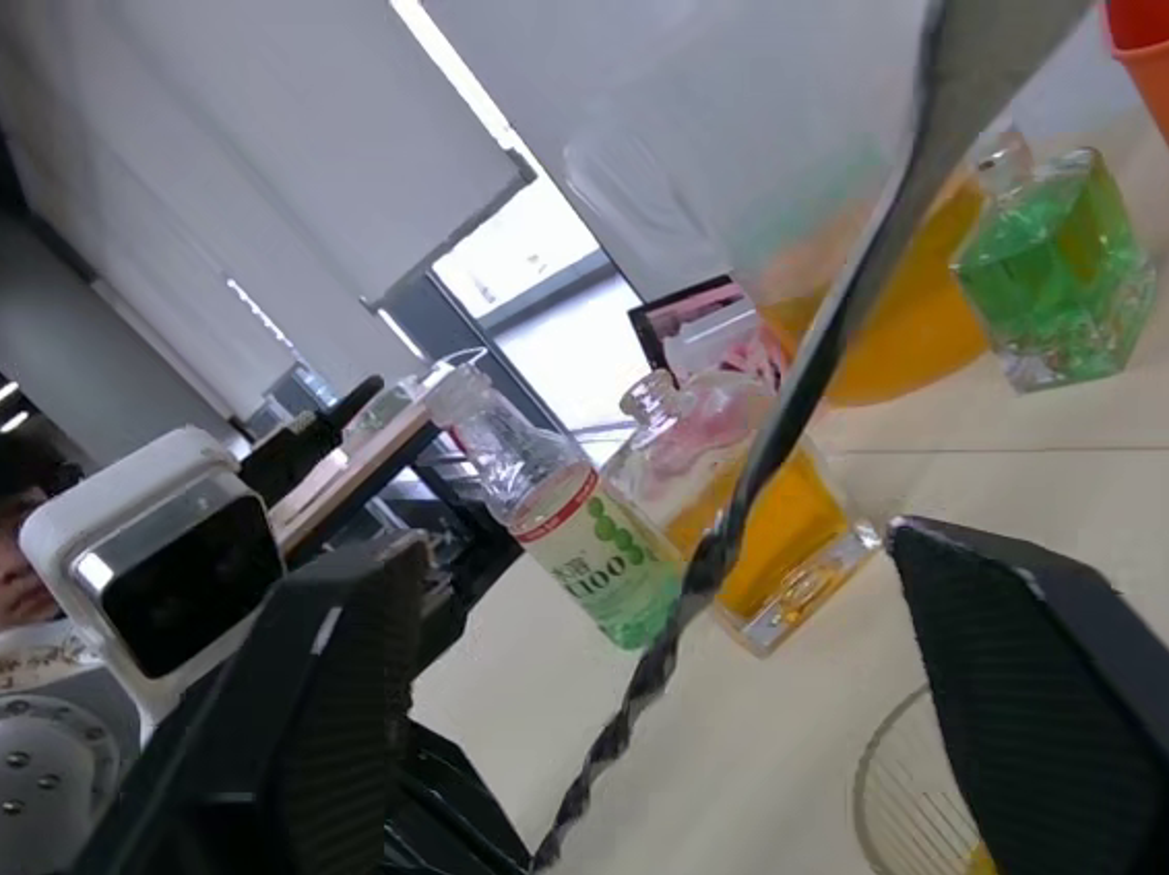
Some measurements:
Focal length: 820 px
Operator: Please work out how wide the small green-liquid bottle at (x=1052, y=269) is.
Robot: 9.4 cm
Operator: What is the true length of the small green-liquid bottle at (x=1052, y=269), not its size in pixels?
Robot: 13.2 cm
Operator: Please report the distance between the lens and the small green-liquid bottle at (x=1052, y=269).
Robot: 39.6 cm
